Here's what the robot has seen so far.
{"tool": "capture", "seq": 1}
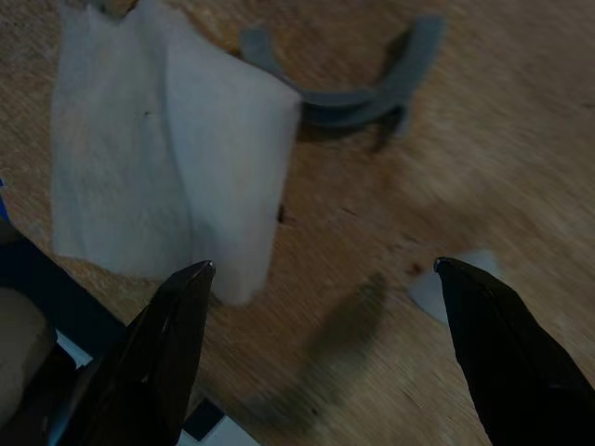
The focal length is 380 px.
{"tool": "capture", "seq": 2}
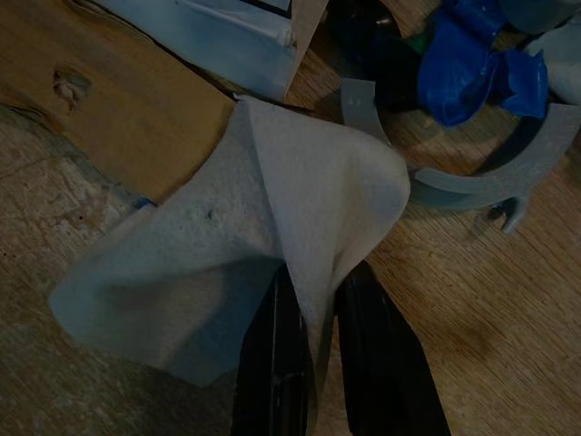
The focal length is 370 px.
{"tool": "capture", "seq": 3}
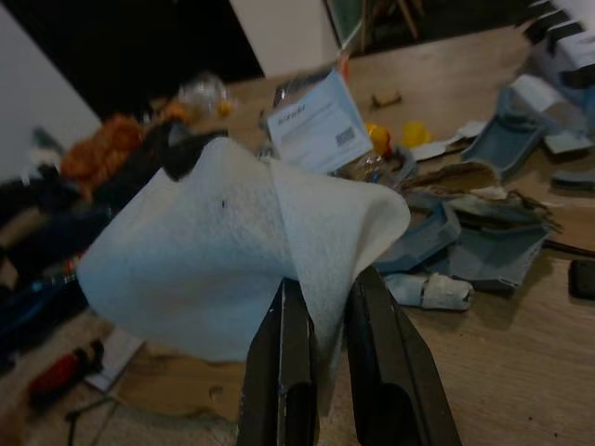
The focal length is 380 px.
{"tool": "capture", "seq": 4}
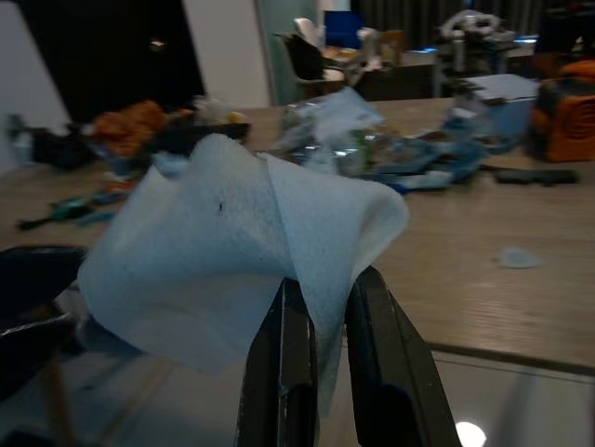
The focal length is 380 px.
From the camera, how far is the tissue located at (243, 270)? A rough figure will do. The tissue located at (243, 270) sits about 4 inches away.
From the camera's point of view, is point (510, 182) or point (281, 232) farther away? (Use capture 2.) Point (510, 182) is farther.
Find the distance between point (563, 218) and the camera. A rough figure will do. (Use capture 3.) 9 inches from the camera.
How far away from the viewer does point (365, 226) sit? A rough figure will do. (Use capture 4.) It's 4 inches away.
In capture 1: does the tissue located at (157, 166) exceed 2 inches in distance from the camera Yes
